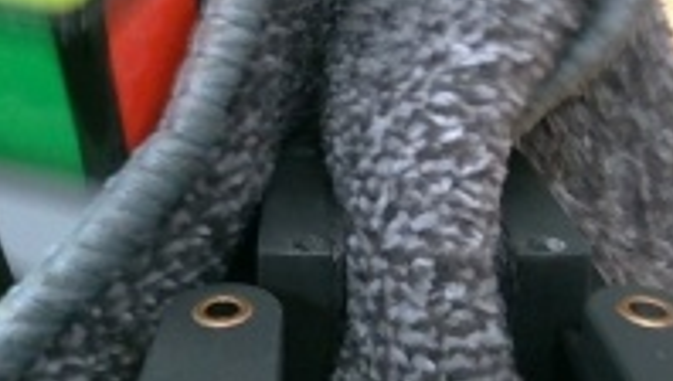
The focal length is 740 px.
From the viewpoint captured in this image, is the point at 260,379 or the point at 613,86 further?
the point at 613,86

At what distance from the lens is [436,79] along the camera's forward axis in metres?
0.074

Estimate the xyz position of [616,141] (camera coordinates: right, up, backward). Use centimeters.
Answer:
(3.8, 0.7, -9.9)

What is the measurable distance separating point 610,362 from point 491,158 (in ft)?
0.070

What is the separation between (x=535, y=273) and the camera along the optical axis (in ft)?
0.237

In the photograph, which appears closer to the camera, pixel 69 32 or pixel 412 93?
pixel 69 32

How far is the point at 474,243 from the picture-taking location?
2.71 inches

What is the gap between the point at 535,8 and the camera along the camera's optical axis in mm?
76

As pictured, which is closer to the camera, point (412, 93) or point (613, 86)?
point (412, 93)

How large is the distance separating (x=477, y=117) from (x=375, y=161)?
1.1 cm

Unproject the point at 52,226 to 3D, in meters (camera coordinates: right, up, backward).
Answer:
(-0.028, -0.003, -0.072)

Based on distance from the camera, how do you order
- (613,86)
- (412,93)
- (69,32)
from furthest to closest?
(613,86), (412,93), (69,32)

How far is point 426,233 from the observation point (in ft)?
0.225

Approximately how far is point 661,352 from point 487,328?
0.015m

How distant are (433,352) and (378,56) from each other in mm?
31

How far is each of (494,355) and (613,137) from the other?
4.4 cm

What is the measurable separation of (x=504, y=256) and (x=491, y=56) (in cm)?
2.0

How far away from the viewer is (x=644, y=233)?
0.106m

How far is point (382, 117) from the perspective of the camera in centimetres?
7.4

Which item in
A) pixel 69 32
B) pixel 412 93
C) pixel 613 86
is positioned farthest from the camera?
pixel 613 86

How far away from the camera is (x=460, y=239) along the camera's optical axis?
0.224 ft

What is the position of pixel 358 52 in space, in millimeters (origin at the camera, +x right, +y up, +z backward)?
(2, 15, -78)

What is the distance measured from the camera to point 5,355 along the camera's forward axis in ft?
0.215
